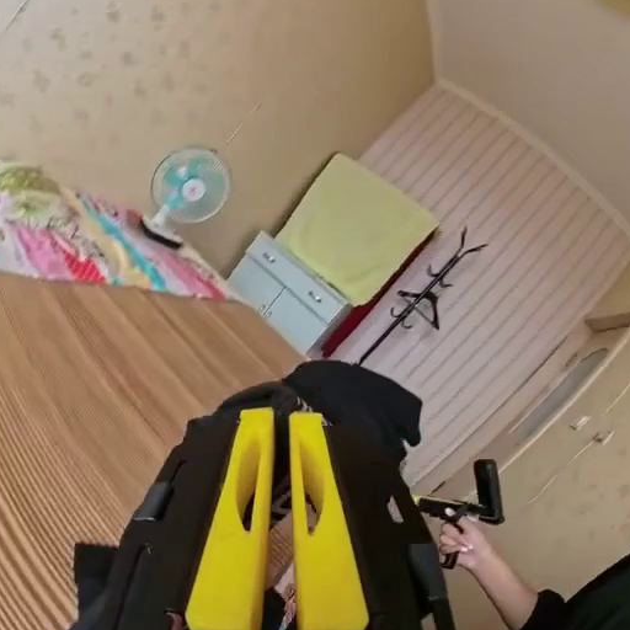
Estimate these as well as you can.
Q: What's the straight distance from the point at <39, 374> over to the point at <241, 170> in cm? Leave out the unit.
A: 191.4
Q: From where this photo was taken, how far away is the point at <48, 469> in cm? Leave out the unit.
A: 32.2
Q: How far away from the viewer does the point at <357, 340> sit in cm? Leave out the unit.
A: 279.2
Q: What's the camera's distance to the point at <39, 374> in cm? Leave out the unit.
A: 44.3
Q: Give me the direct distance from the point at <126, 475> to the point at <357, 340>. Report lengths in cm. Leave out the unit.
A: 246.2
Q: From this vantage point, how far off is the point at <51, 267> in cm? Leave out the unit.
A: 74.9
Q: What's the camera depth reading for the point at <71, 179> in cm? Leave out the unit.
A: 126.2
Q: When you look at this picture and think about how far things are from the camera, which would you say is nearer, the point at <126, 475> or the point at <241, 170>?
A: point at <126, 475>
